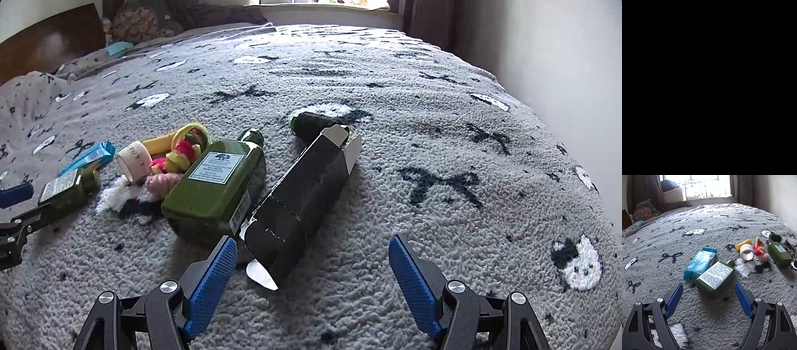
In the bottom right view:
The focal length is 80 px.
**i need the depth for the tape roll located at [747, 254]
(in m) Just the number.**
0.191

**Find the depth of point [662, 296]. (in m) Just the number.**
0.136

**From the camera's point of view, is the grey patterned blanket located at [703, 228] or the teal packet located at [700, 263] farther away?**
grey patterned blanket

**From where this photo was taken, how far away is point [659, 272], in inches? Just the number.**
7.2

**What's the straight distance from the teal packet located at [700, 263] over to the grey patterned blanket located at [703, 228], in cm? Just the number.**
22.1

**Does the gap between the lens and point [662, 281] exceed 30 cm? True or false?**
False.

